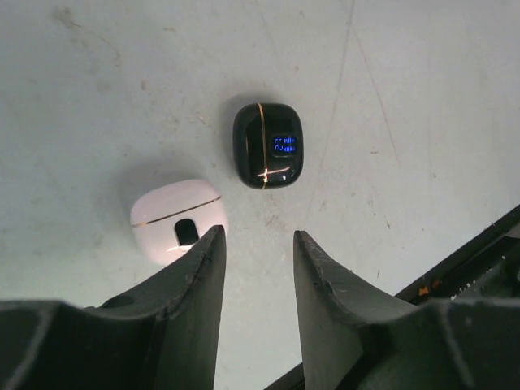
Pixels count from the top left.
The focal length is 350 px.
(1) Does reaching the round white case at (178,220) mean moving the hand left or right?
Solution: left
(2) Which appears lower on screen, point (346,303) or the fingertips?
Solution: point (346,303)
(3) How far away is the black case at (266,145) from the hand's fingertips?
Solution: 7.7cm
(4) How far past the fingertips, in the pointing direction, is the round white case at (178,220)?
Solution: 3.2cm
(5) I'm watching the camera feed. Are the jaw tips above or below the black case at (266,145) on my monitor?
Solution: below
